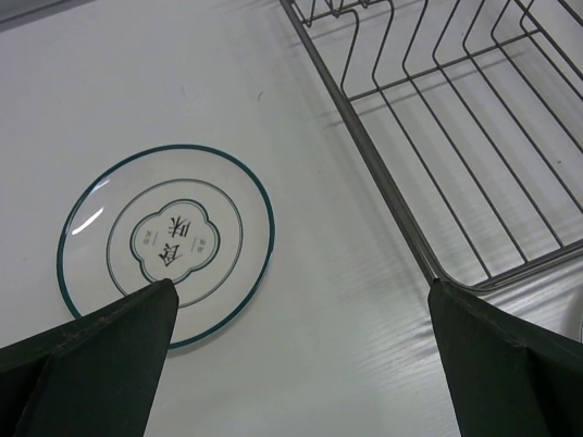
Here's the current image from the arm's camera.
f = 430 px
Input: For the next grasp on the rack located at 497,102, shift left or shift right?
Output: right
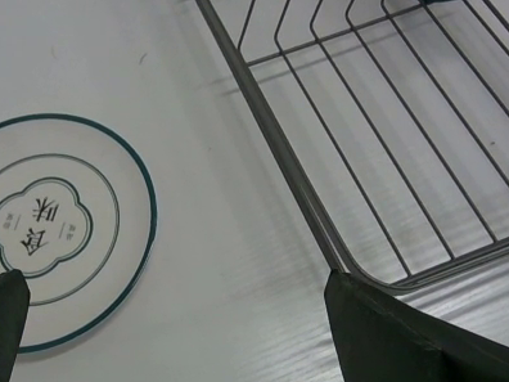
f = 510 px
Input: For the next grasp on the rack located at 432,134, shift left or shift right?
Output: right
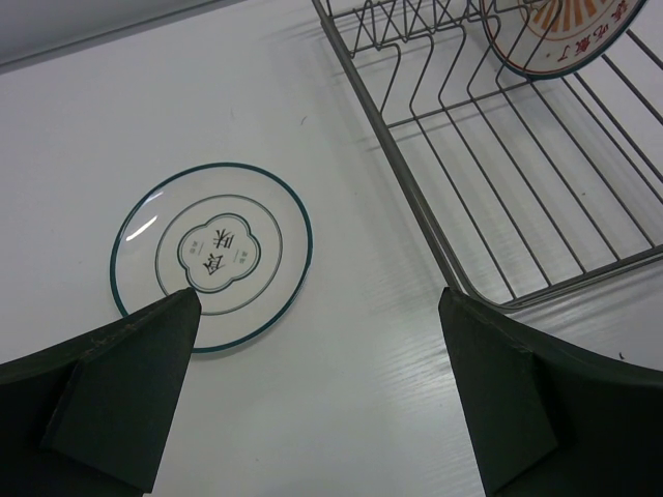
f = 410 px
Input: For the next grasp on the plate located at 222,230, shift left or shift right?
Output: left
